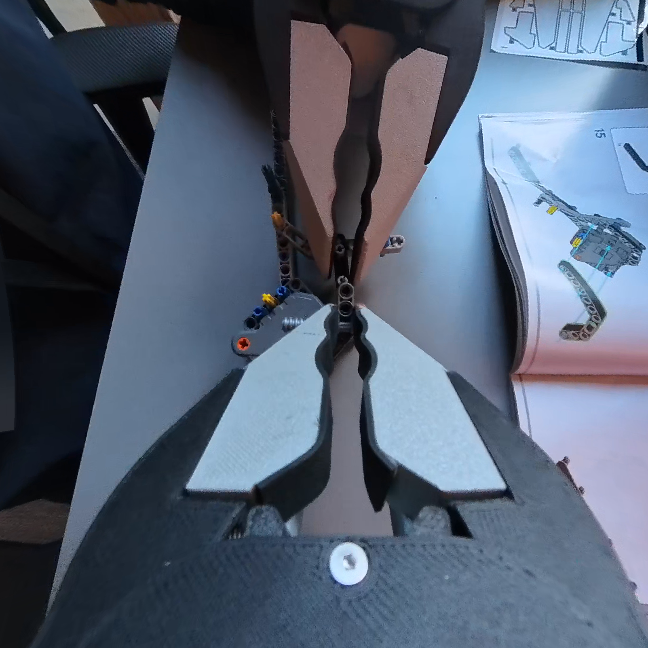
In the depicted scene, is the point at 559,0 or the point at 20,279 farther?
the point at 559,0

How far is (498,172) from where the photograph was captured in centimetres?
21.3

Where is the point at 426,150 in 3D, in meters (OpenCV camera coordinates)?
(0.047, -0.078, 0.147)

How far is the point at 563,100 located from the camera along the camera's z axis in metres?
0.23

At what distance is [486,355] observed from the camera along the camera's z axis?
7.13 inches

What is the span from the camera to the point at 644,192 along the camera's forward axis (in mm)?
197

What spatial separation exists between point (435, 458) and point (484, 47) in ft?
1.04

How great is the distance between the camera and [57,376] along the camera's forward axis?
0.802ft

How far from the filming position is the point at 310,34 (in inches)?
5.27

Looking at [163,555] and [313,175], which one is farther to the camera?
[313,175]

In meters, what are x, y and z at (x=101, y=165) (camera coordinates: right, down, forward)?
(-0.173, -0.123, 0.277)

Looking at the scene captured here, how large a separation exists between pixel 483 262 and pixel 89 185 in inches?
11.47

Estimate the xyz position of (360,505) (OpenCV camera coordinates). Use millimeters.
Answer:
(20, 96, 166)

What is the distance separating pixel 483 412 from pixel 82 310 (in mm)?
284

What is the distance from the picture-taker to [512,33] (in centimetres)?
25.1

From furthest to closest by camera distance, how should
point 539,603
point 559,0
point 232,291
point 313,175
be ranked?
point 559,0 → point 232,291 → point 313,175 → point 539,603

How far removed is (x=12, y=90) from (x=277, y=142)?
0.16m

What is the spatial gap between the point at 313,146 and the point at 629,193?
20.6cm

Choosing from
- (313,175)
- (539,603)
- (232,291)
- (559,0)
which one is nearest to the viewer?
(539,603)

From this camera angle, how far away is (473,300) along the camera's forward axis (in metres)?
0.19

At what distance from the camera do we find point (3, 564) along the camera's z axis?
0.25 m

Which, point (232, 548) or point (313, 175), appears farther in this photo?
point (313, 175)

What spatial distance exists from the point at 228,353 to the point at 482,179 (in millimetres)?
201
